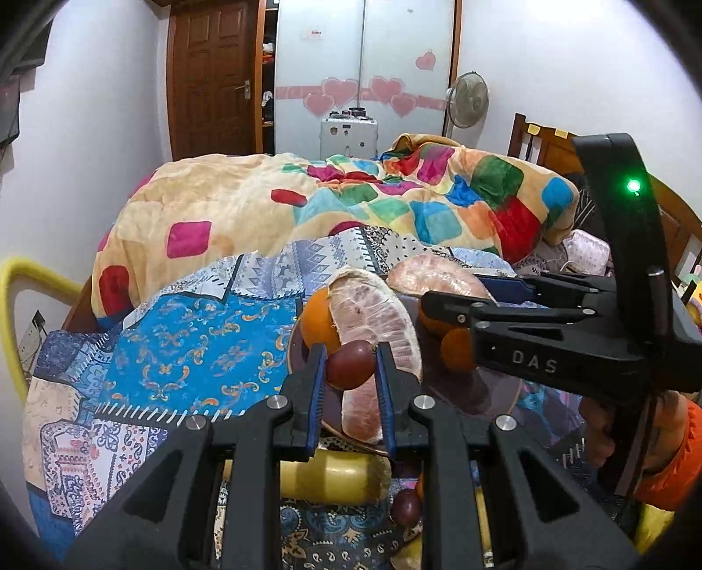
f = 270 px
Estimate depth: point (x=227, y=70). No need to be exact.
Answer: 1630 mm
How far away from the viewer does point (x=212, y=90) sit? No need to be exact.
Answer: 1701 mm
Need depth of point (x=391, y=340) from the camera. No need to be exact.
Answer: 163 mm
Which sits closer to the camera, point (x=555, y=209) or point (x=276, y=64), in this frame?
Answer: Point (x=555, y=209)
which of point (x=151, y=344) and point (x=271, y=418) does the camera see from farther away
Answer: Point (x=151, y=344)
